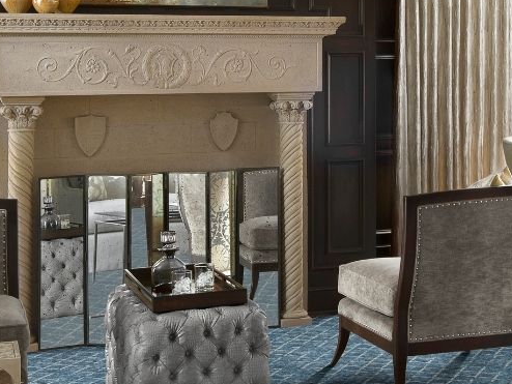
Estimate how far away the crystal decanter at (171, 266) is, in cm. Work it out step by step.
Edge pixels: (169, 230), (168, 293)
Actual span ≈ 27.4 cm
Apparent span = √((169 - 168)² + (293 - 230)²) = 63 px
Focal length ≈ 1070 px
Distance = focal length · actual span / apparent span = 1070 · 27.4 / 63 = 465.4 cm
